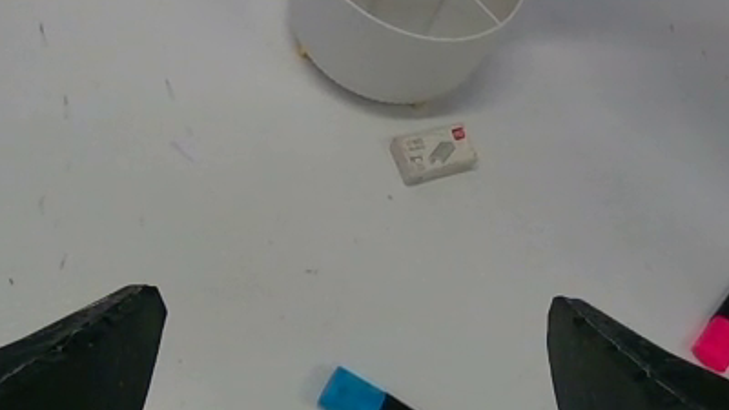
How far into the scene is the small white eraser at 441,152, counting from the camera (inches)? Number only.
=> 19.2
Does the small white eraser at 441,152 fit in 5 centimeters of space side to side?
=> yes
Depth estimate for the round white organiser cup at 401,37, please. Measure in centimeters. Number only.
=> 41.9
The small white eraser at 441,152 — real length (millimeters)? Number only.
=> 54
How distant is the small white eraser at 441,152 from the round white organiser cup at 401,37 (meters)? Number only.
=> 0.096
